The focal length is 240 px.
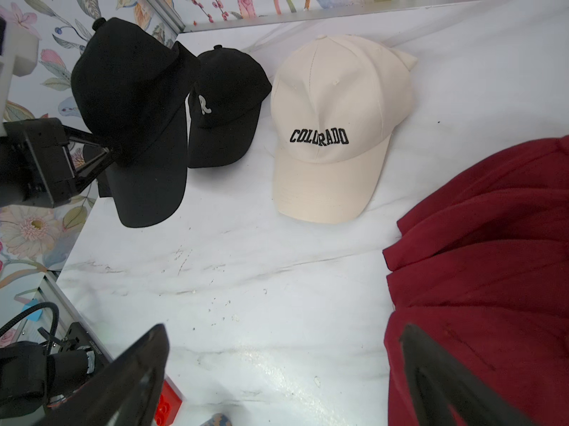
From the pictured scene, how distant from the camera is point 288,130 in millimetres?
342

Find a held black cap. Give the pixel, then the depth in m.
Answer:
(127, 92), 0.250 m

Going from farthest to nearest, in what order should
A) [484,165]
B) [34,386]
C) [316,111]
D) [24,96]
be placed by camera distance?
[24,96] > [34,386] > [316,111] > [484,165]

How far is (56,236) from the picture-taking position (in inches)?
24.52

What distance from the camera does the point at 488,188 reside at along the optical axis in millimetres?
207

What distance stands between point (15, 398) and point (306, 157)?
1.737 ft

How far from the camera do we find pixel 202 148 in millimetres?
454

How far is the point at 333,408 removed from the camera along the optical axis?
0.930 feet

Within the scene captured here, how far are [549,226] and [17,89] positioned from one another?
2.797 ft

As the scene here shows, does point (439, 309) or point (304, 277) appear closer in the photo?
point (439, 309)

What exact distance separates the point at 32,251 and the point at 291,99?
73.2 cm

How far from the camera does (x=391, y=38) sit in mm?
375

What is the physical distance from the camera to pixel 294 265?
34.6cm

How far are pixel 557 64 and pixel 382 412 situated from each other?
42.0 cm

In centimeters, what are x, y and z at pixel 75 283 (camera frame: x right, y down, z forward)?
(-48.7, 15.2, 55.8)

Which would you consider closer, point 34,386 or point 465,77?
point 465,77

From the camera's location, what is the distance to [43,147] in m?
0.183

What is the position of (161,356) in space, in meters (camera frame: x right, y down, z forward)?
(-0.047, 0.051, 0.093)
